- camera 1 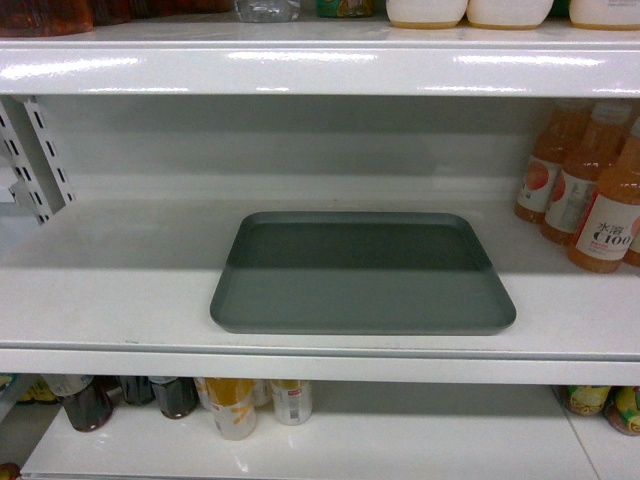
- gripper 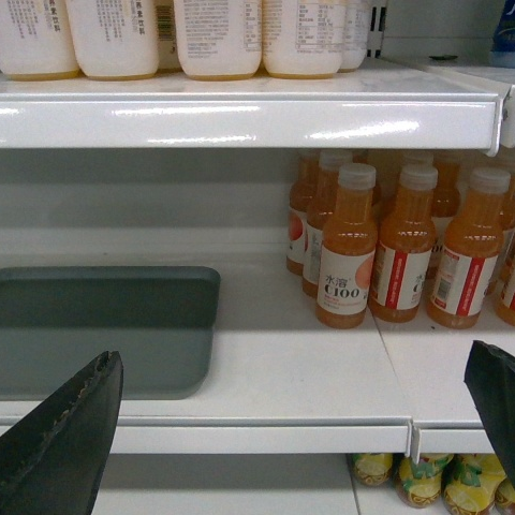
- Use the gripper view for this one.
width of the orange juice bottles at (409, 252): 6.3 cm.
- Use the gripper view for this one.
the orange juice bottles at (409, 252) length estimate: 19.7 cm.
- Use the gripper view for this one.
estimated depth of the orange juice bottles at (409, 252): 48.7 cm.
